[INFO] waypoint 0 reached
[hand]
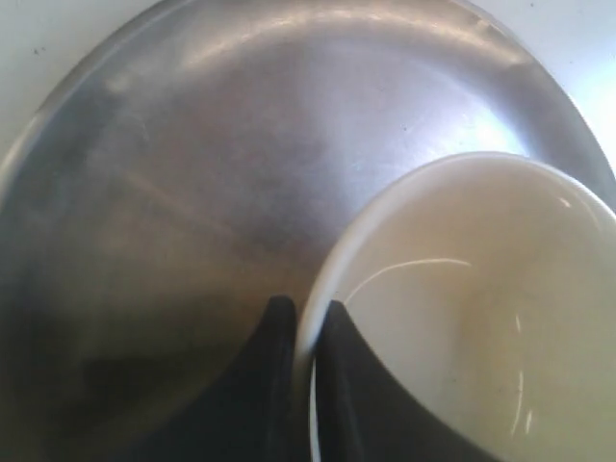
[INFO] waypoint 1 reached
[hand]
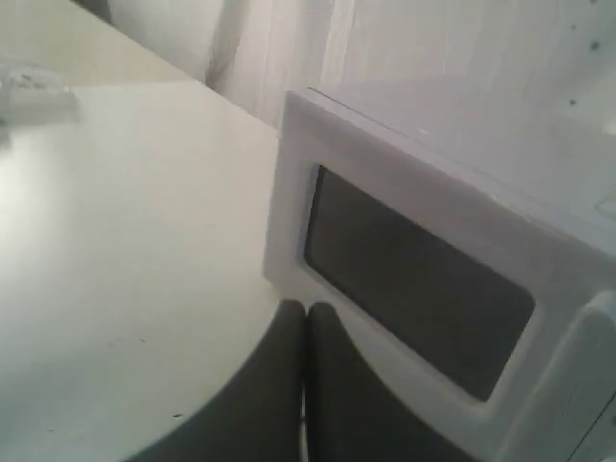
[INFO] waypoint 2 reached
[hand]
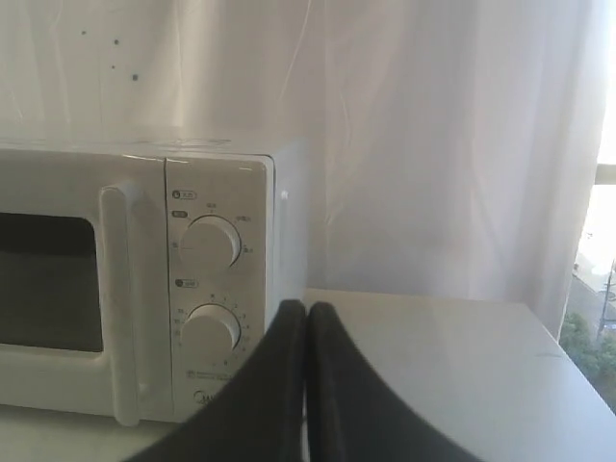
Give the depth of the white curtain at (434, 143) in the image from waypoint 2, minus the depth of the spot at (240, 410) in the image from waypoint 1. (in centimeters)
66.7

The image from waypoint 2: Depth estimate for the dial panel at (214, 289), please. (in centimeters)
37.8

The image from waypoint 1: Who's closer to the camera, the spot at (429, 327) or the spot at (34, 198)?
spot at (429, 327)

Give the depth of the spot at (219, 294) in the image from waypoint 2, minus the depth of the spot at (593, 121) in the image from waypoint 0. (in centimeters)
14.4

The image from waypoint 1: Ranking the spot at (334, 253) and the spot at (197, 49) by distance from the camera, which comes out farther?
spot at (197, 49)

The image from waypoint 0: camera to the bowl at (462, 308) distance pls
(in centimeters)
16.8

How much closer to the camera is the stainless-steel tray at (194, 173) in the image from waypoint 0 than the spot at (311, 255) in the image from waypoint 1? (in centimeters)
37.5

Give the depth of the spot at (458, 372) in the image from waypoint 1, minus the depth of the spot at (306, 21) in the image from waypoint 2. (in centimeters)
-31.5

